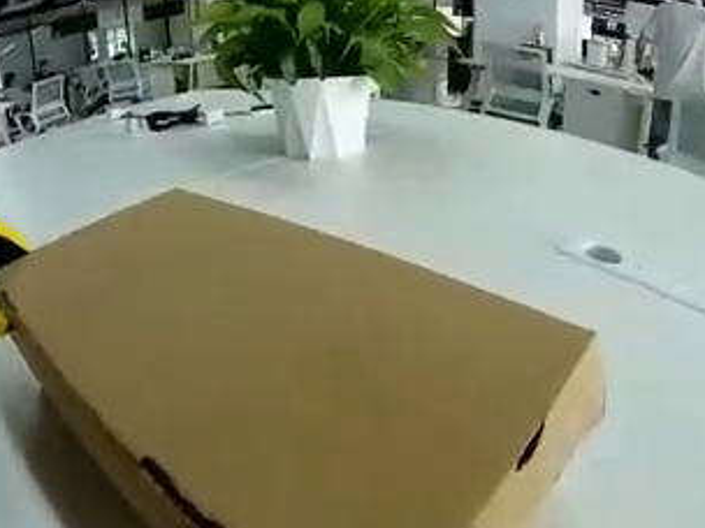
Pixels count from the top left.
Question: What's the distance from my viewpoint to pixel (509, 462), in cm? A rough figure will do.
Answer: approx. 12 centimeters

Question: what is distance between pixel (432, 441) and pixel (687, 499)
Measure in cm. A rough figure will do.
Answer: approx. 20 centimeters

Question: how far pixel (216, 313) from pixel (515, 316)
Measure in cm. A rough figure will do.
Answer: approx. 11 centimeters

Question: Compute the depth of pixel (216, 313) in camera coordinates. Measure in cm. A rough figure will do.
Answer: approx. 18 centimeters

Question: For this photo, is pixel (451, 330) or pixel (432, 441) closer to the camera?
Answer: pixel (432, 441)

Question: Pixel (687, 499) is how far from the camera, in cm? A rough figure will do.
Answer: approx. 20 centimeters

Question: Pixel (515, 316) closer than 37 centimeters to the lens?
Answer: yes

